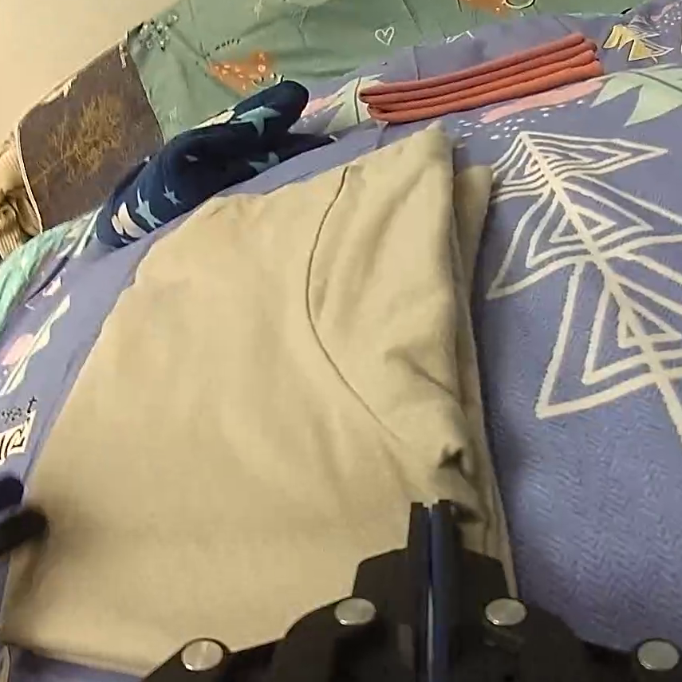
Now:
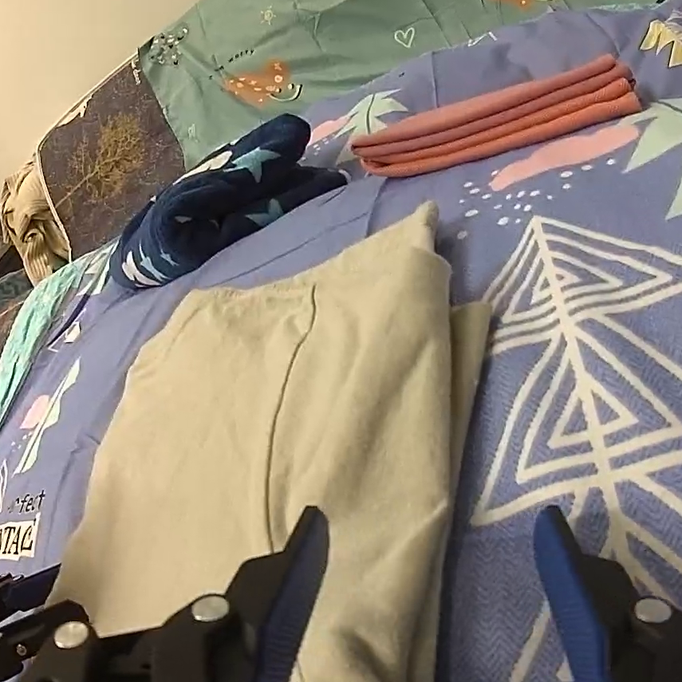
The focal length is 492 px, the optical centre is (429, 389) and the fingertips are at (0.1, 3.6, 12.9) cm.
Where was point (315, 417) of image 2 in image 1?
[349, 249]
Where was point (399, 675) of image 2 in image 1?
[455, 387]
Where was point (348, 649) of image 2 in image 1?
[408, 368]
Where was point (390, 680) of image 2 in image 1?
[452, 392]
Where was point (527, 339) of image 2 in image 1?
[524, 193]
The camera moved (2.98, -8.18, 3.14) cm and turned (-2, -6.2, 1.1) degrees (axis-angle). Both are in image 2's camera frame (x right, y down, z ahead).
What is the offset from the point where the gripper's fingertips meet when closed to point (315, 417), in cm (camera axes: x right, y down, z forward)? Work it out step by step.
In image 1: (349, 249)
Lens distortion: small
With the camera's turn undone = (349, 249) rotated by (2, 6.2, -1.1) degrees = (400, 233)
Disparity in y = 233 - 417 = -184 px
Pixels from centre = 233 - 389 = -156 px
Depth = (focal length · move down - pixels from centre · move ahead) / disparity = (492 · (-8.18) - (-156) · 3.14) / (-184) = (-4024.56 - (-489.84)) / (-184) = -3534.72 / (-184) = 19.2 cm
Right of the camera ≈ -4.6 cm
Down from the camera ≈ 1.1 cm
From the fingertips = (right, down, depth) - fingertips = (-4.6, 1.1, 19.2) - (0.1, 3.6, 12.9) = (-4.7, -2.5, 6.3) cm
Between the fingers? no
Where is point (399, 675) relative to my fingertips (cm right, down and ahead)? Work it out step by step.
In image 1: (455, 387)
Lens distortion: too large to triangulate
Estimated depth ≈ 11.4 cm
Right of the camera ≈ -0.8 cm
Down from the camera ≈ 7.6 cm
From the fingertips = (right, down, depth) - fingertips = (-0.8, 7.6, 11.4) - (0.1, 3.6, 12.9) = (-0.9, 4.0, -1.5) cm
Between the fingers? no
